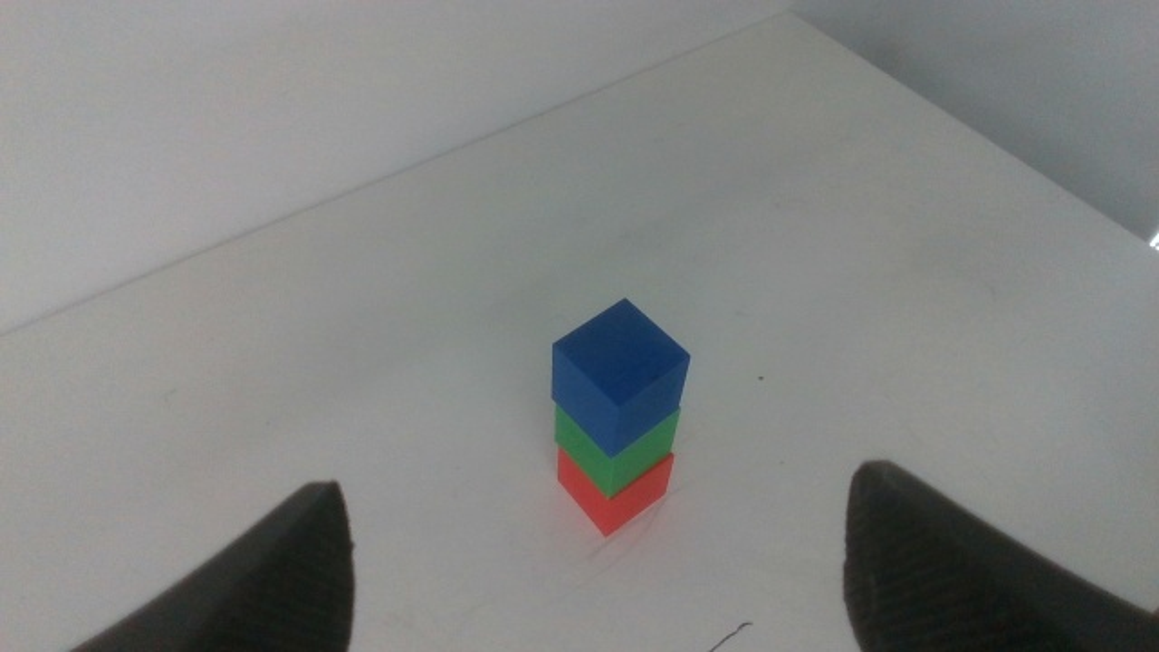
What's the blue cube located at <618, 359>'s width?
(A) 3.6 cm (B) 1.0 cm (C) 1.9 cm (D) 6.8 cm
D

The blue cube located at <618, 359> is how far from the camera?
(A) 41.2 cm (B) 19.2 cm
A

